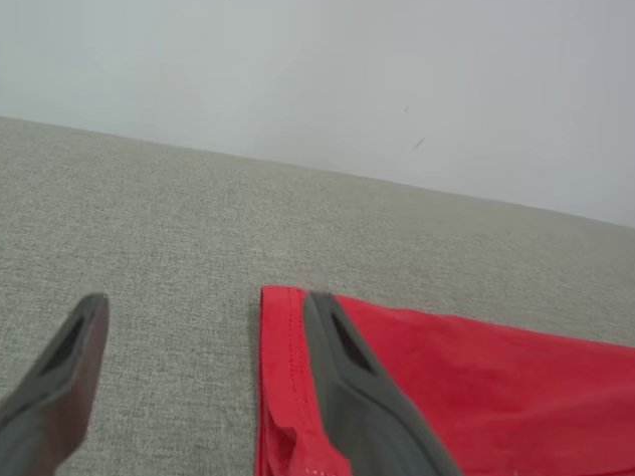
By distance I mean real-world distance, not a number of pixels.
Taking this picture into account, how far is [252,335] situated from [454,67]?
467 millimetres

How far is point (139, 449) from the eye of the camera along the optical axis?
0.506 ft

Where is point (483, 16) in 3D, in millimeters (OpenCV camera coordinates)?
(166, -229, 562)

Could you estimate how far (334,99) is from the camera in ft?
1.867

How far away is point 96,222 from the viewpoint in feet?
0.816

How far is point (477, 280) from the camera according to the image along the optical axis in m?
0.316

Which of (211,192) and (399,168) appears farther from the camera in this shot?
(399,168)

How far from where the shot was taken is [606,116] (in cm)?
65.4

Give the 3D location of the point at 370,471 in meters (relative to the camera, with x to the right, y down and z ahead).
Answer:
(0.007, 0.034, 0.073)

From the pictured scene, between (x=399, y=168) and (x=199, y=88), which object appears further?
(x=399, y=168)

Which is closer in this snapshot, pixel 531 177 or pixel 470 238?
pixel 470 238

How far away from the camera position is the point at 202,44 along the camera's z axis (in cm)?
50.4

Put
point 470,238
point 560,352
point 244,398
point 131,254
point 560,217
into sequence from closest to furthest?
point 244,398 < point 131,254 < point 560,352 < point 470,238 < point 560,217

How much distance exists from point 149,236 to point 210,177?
0.337ft

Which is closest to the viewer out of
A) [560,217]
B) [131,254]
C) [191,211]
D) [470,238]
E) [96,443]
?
[96,443]

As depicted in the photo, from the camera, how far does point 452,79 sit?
0.589m

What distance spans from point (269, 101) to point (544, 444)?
439 millimetres

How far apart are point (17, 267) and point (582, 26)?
24.13 inches

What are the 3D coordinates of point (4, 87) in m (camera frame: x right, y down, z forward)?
(-0.335, -0.167, 0.473)

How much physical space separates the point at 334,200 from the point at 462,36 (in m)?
0.306

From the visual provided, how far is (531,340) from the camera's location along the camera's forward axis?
10.03 inches

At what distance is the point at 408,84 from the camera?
1.906 ft
